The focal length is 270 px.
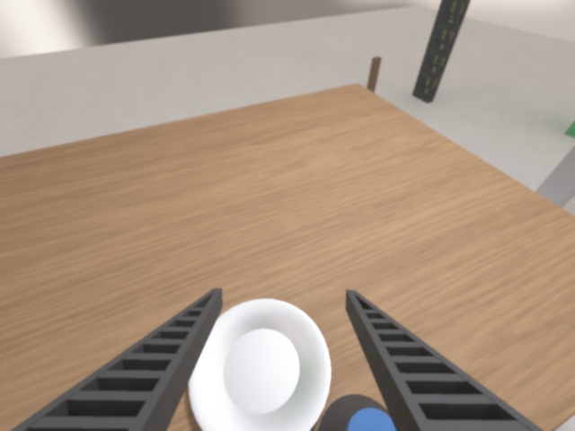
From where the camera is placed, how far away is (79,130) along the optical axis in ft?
6.408

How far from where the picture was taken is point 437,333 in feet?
1.040

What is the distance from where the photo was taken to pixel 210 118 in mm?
697

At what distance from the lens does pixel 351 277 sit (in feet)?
1.213

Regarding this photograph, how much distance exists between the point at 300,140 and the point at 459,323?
453 millimetres

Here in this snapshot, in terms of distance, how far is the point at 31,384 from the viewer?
0.949 ft

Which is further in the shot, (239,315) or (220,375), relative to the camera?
(239,315)

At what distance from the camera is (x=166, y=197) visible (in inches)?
19.33

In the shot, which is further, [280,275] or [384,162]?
[384,162]

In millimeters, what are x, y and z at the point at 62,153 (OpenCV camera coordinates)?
(-499, -138, 598)

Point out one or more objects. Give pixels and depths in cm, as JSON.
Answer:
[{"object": "plate", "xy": [260, 371], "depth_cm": 29.0}]

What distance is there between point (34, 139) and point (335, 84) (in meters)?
2.354

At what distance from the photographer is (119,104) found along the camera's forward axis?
88.18 inches

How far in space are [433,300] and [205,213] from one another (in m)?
0.365

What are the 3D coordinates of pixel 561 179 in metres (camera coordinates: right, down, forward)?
(1.054, -0.140, 1.040)

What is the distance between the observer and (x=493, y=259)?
38.6 centimetres

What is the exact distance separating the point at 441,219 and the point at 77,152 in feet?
2.458

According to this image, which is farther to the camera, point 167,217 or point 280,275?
point 167,217
